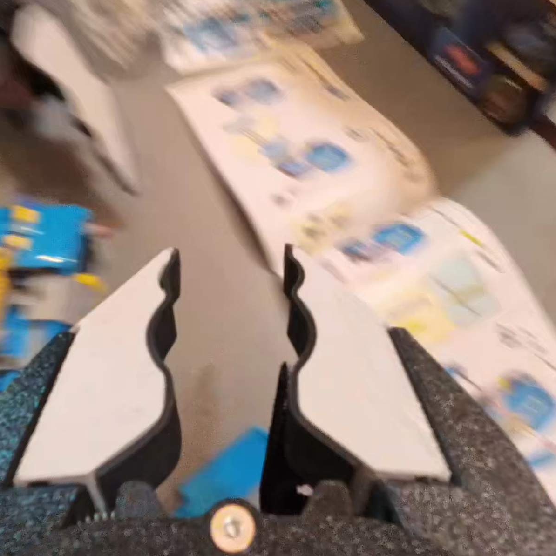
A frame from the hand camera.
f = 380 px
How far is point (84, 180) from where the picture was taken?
~25.9 cm
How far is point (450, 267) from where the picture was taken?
~24.5 cm
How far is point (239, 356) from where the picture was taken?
~22.2 cm
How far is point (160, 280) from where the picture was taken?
~10.9 cm
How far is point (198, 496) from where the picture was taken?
~18.6 cm
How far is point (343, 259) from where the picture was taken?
~24.3 cm
